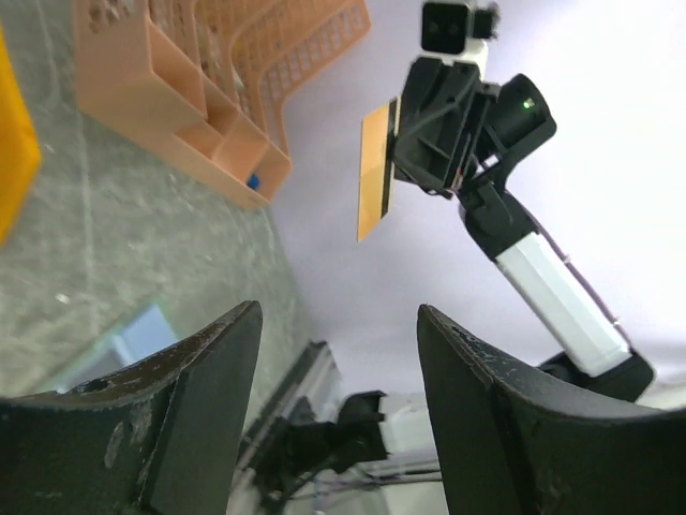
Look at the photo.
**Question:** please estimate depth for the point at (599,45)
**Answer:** Estimated at 657mm.

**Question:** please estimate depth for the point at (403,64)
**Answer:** Estimated at 724mm.

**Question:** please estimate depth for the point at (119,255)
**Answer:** Estimated at 394mm.

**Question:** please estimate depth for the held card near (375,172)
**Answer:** Estimated at 269mm.

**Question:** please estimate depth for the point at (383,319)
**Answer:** Estimated at 831mm.

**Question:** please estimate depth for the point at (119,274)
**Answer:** Estimated at 387mm.

